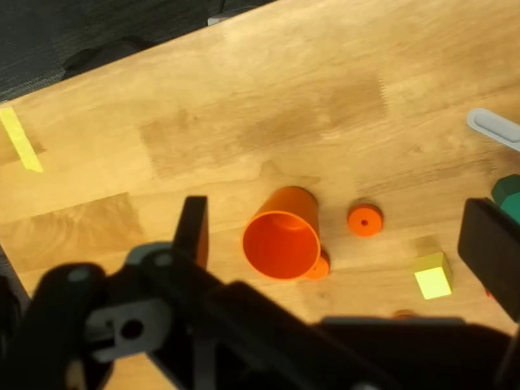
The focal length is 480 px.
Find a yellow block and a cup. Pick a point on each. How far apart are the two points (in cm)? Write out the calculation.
Yellow block: at (432, 276), depth ≈ 48.7 cm
Cup: at (292, 208), depth ≈ 45.2 cm
Difference in the image plane ≈ 16.5 cm
Depth difference = 48.7 - 45.2 = 3.5 cm
Distance = √(difference in the image plane² + depth difference²) = √(16.5² + 3.5²) = 16.9 cm
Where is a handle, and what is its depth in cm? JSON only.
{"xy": [519, 138], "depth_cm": 39.5}
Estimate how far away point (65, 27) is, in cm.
133.5
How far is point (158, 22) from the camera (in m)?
1.265
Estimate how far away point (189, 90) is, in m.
0.512
